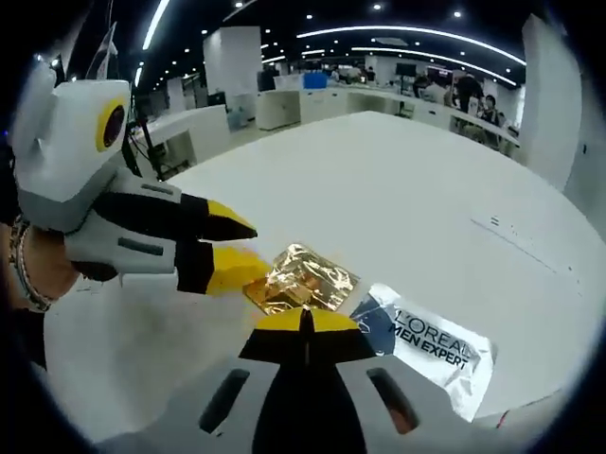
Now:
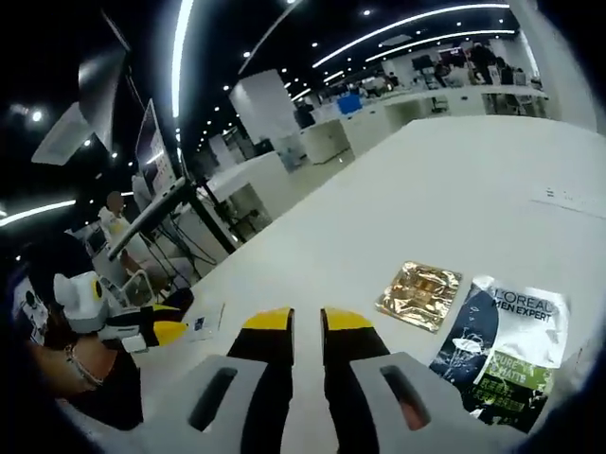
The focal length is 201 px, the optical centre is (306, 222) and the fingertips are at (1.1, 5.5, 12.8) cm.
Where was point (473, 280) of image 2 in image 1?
[371, 290]
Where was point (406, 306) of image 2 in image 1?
[277, 300]
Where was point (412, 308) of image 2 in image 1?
[284, 304]
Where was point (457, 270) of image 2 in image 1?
[355, 273]
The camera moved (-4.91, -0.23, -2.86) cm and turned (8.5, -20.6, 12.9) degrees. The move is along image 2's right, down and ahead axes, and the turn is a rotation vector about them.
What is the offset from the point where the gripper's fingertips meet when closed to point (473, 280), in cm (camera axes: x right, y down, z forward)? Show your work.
Same point in image 1: (371, 290)
Lens distortion: too large to triangulate
Estimated depth ≈ 13.4 cm
Right of the camera ≈ 15.8 cm
Down from the camera ≈ 5.5 cm
Offset = (right, down, depth) - fingertips = (15.8, 5.5, 13.4) - (1.1, 5.5, 12.8) = (14.7, 0.0, 0.6) cm
Between the fingers? no
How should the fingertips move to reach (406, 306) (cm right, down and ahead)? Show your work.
Same point in image 1: (277, 300)
Lens distortion: too large to triangulate
Estimated depth ≈ 15.4 cm
Right of the camera ≈ 9.1 cm
Down from the camera ≈ 7.6 cm
Offset = (right, down, depth) - fingertips = (9.1, 7.6, 15.4) - (1.1, 5.5, 12.8) = (8.0, 2.1, 2.6) cm
Between the fingers? no
